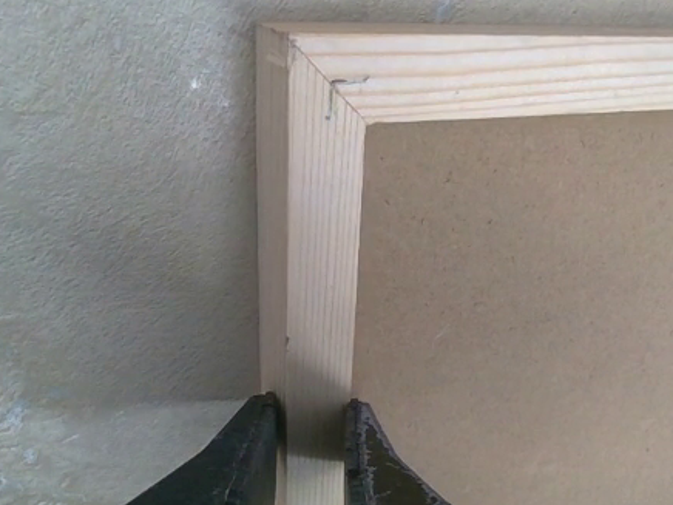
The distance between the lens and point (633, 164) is 15.6 centimetres.
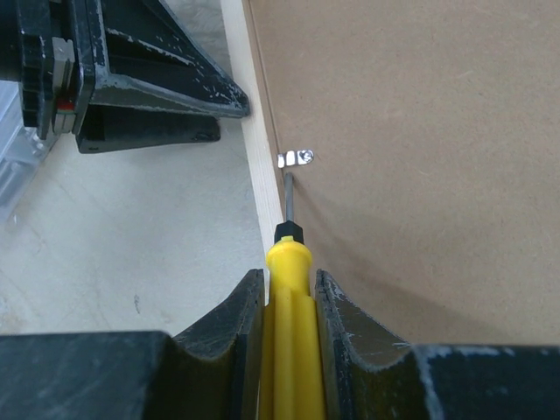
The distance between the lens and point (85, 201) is 28.8 centimetres.
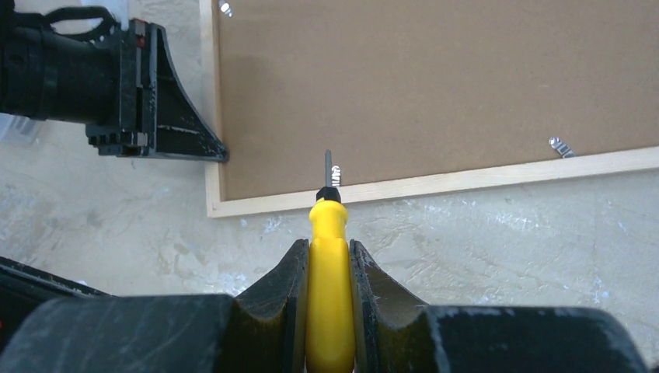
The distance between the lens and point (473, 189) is 28.0 centimetres.
